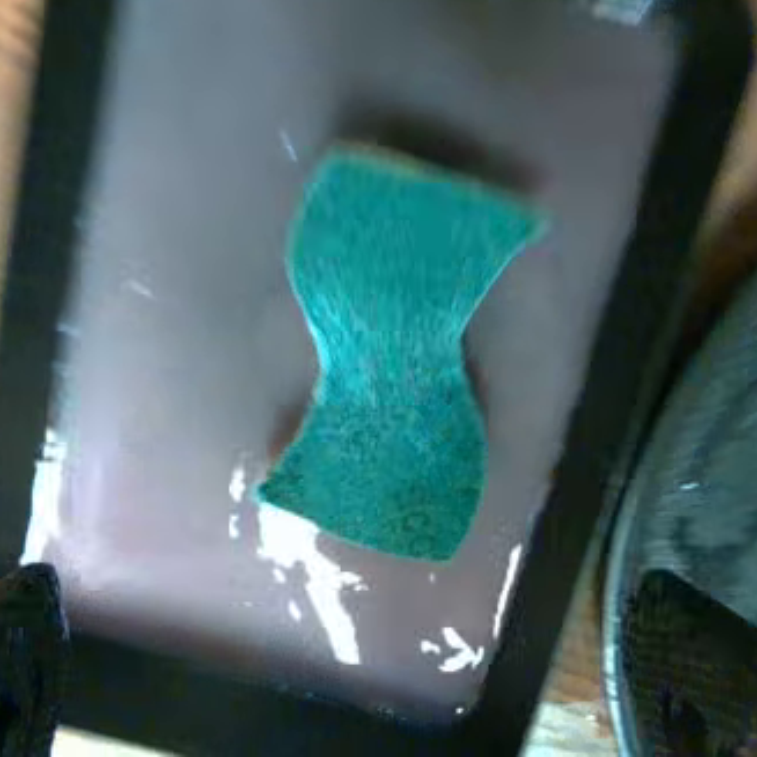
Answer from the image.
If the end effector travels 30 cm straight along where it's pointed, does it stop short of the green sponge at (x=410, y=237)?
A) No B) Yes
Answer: A) No
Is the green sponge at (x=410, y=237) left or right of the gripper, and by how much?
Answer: Right by 2.0 cm.
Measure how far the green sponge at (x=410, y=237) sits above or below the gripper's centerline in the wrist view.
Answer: Up by 0.3 cm.
